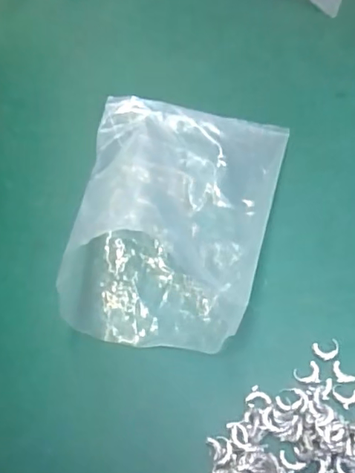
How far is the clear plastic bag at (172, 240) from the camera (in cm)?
36.0
